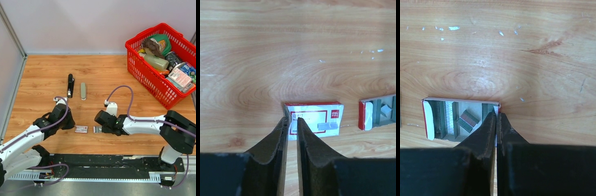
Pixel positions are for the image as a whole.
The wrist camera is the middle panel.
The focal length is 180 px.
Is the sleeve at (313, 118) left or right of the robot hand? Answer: Right, judging by the image.
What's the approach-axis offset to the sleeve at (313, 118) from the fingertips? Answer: Around 2.5 cm forward.
